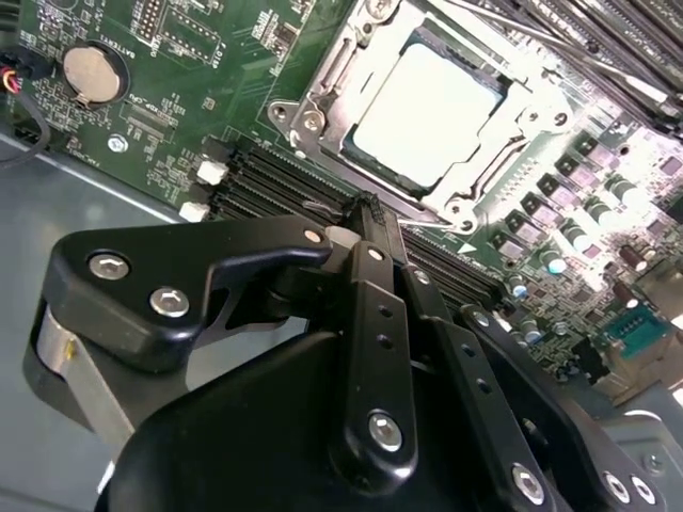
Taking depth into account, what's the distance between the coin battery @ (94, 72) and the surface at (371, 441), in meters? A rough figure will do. Around 0.16 meters.
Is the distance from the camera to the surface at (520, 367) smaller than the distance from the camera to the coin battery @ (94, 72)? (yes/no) Yes.
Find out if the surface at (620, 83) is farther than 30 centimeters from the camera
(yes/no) No.
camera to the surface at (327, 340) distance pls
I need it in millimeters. I'd estimate 89 millimeters.
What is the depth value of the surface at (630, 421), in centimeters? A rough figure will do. Looks like 19 centimeters.
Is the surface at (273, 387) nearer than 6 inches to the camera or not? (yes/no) Yes.
